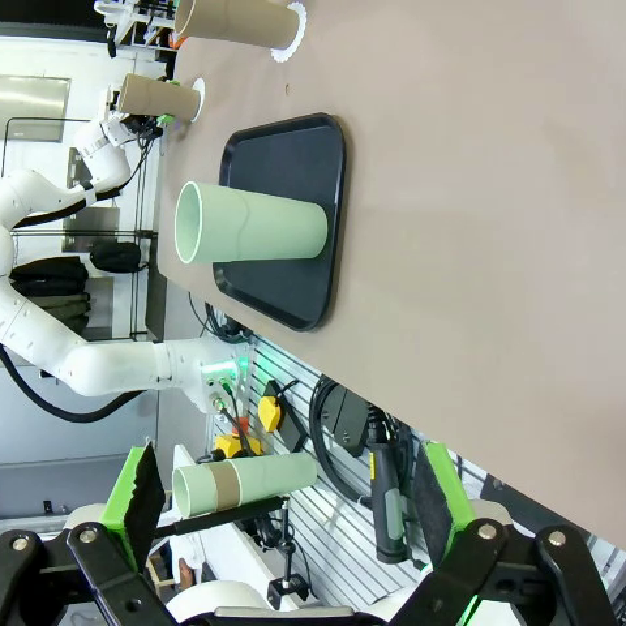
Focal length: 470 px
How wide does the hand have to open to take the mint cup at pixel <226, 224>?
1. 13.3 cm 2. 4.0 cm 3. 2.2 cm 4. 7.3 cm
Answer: 4.
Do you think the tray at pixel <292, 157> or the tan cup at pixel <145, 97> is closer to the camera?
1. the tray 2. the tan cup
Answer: 1.
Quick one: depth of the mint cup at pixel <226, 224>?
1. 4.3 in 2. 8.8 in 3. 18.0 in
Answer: 3.
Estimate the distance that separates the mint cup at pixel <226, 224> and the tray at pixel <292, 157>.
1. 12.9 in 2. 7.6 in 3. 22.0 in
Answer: 2.
